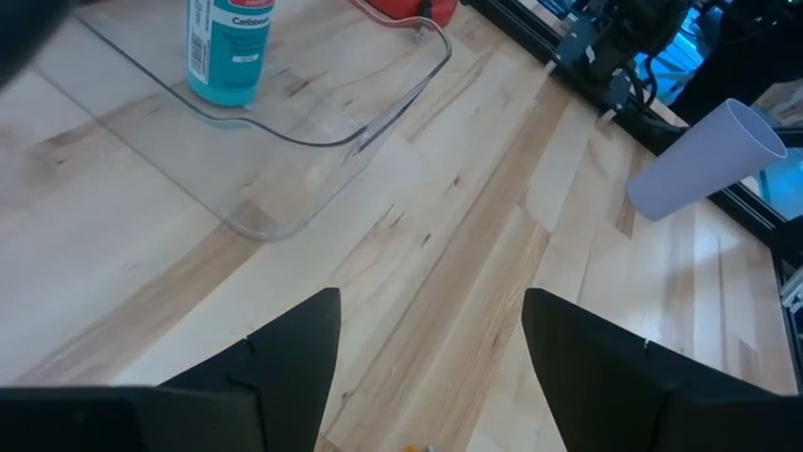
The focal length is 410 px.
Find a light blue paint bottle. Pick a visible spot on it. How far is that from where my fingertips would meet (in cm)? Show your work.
Where the fingertips would meet: at (441, 301), depth ≈ 11.0 cm
Light blue paint bottle: at (230, 23), depth ≈ 24.4 cm
Forward = object depth − fingertip depth = 24.4 − 11.0 = 13.4 cm
Right of the fingertips ≈ -11.5 cm
Down from the fingertips ≈ -14.4 cm
Total distance = √(forward² + right² + down²) = √(13.4² + (-11.5)² + (-14.4)²) = 22.8 cm
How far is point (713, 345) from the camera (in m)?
0.405
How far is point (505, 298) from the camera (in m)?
0.322
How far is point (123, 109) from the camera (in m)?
0.266
